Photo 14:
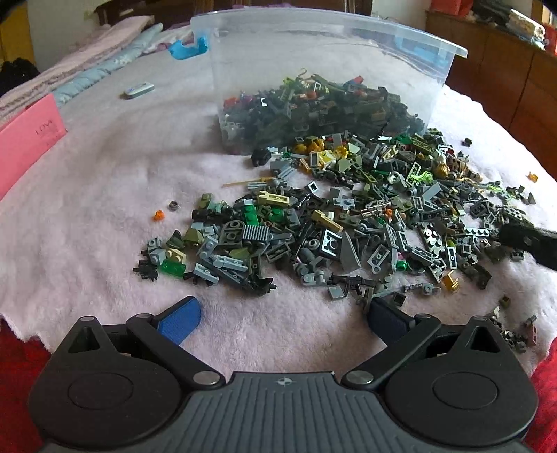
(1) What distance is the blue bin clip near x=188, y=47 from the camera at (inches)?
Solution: 7.2 inches.
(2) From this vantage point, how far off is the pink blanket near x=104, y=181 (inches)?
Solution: 8.8 inches.
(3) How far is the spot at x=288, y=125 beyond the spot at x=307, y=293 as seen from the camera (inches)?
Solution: 3.2 inches.
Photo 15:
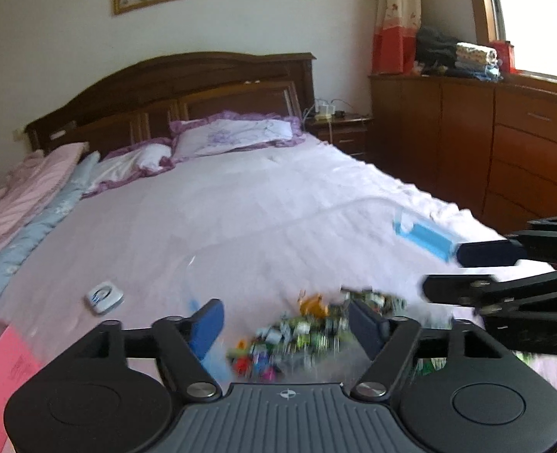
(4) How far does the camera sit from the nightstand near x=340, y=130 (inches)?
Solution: 68.3 inches.
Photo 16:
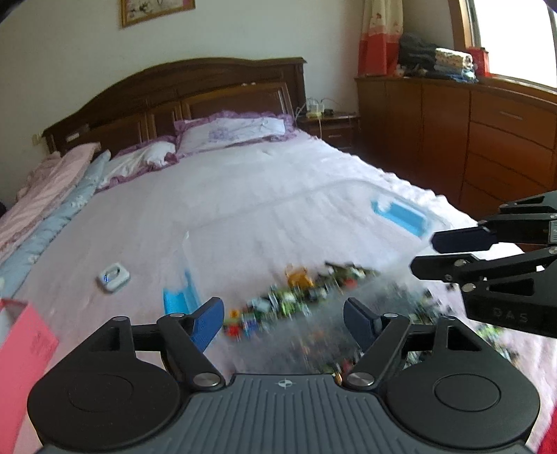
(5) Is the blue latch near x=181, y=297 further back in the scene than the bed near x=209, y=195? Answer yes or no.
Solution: No.
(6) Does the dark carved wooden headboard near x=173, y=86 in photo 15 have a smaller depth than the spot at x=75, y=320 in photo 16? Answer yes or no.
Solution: No.
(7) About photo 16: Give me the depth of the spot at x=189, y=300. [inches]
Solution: 10.1 inches.
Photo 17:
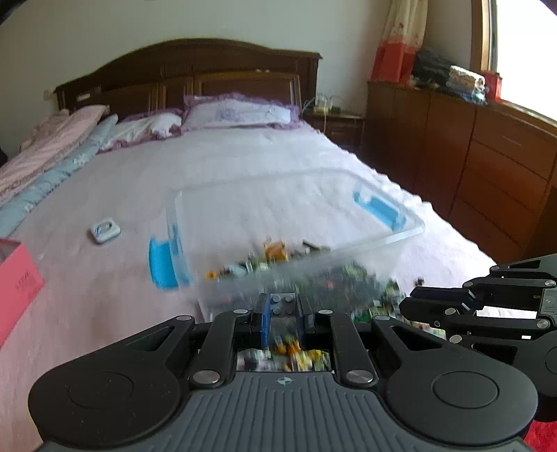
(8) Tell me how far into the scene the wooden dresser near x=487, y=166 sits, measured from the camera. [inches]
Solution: 39.8 inches.
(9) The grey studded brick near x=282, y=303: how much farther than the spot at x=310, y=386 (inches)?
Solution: 3.2 inches.
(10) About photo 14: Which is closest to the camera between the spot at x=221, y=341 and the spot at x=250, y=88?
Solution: The spot at x=221, y=341.
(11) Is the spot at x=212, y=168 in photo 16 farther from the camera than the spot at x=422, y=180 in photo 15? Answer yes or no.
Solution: No.
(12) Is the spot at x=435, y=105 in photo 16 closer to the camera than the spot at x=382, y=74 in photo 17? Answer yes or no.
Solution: Yes.
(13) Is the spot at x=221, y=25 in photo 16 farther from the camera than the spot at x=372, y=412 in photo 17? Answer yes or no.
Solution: Yes.
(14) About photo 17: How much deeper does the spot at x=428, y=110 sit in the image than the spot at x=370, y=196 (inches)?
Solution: 38.7 inches.
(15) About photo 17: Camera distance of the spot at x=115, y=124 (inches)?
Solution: 54.0 inches.
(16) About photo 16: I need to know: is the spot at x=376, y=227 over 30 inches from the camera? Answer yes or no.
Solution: No.
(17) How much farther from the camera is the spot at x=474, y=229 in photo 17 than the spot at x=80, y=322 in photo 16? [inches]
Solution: 31.1 inches.
